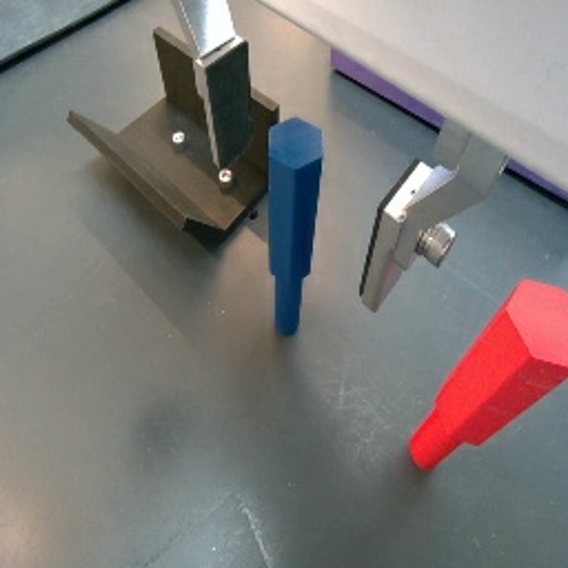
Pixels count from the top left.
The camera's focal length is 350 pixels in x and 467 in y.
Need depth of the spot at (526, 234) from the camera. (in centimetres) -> 24.1 centimetres
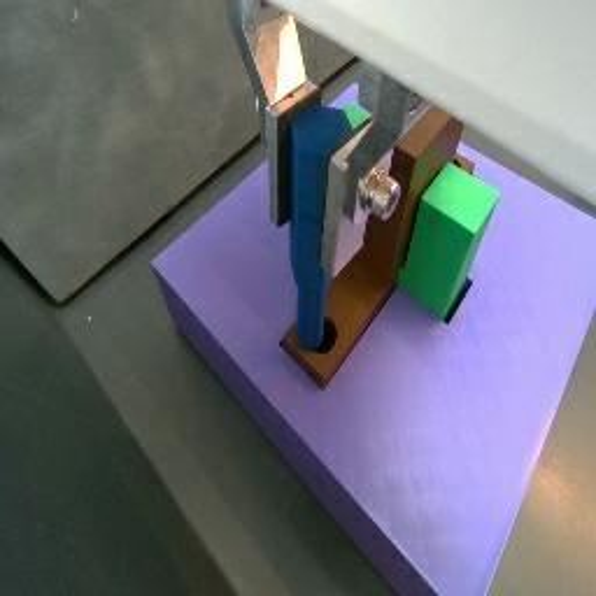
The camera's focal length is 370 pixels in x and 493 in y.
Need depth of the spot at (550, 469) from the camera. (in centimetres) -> 22.8 centimetres
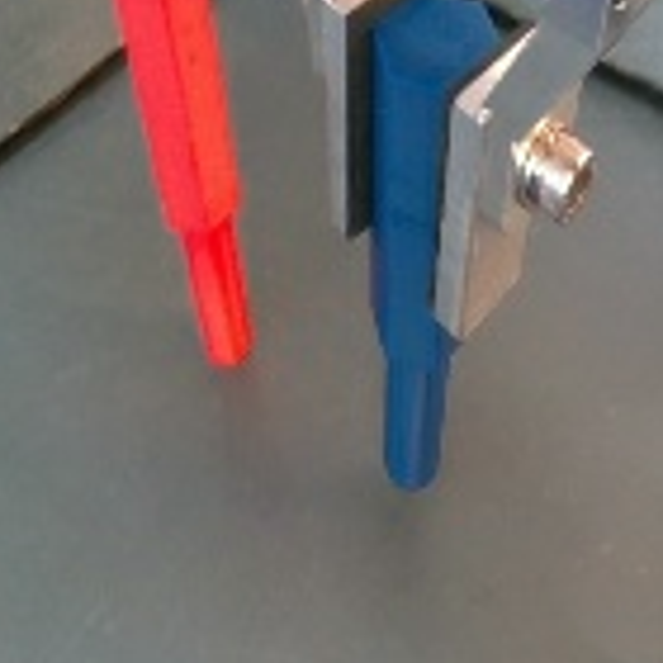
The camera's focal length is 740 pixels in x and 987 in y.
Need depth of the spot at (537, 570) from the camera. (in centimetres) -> 19.5 centimetres
